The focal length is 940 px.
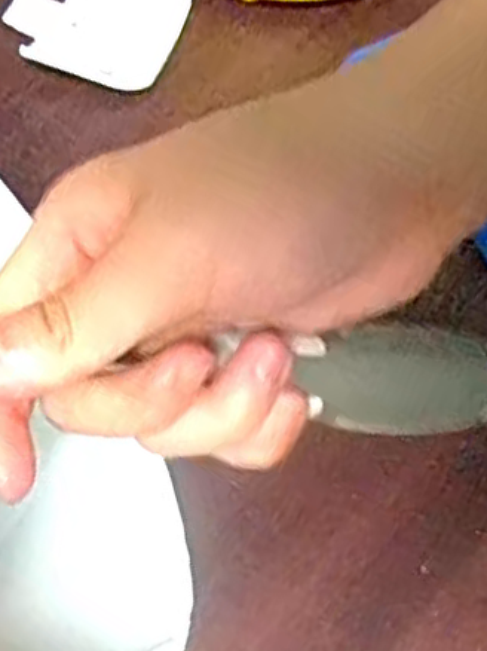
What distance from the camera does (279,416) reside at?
22.5 centimetres

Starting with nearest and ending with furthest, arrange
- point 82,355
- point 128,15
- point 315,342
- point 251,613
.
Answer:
point 82,355 < point 315,342 < point 251,613 < point 128,15

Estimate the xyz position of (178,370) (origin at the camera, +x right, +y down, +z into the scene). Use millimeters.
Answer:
(-14, 10, 207)

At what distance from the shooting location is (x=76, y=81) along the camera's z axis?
0.431 metres

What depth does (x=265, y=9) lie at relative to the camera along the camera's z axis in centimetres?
47.0

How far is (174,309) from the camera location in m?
0.194

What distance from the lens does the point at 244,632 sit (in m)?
0.302

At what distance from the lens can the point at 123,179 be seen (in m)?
0.211

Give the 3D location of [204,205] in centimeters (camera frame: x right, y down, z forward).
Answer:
(-0.8, -2.4, 19.3)

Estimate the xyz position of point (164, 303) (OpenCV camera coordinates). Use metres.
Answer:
(-0.016, -0.004, 0.194)

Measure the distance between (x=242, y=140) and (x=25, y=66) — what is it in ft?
0.884

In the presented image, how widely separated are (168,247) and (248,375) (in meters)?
0.039

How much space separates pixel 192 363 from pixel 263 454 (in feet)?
0.116

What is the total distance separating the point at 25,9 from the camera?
18.14 inches

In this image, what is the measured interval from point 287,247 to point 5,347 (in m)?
0.063

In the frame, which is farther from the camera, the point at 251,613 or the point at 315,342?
the point at 251,613

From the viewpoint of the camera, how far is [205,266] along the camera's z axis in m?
0.193

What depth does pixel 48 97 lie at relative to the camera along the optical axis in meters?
0.429

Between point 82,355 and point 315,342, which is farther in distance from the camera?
point 315,342

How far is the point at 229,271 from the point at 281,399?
0.042 m

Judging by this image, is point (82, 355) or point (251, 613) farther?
point (251, 613)

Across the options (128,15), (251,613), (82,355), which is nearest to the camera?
(82,355)

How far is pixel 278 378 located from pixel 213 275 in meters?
0.035
